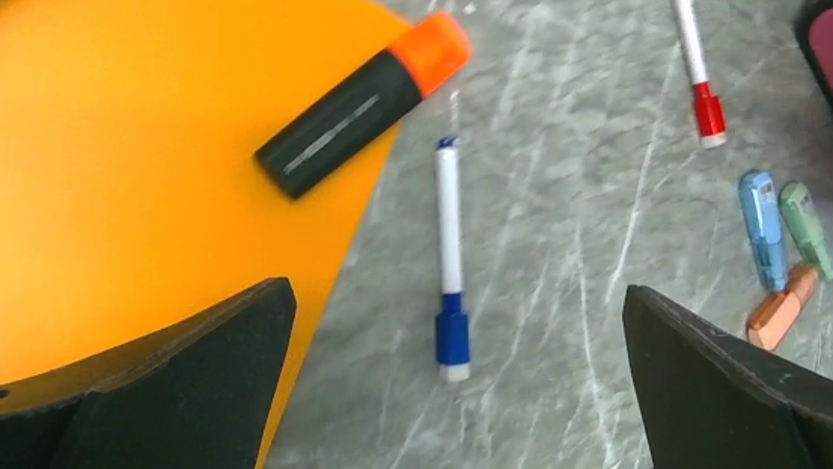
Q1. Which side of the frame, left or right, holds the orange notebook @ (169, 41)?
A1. Left

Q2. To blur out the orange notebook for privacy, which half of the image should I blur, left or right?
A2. Left

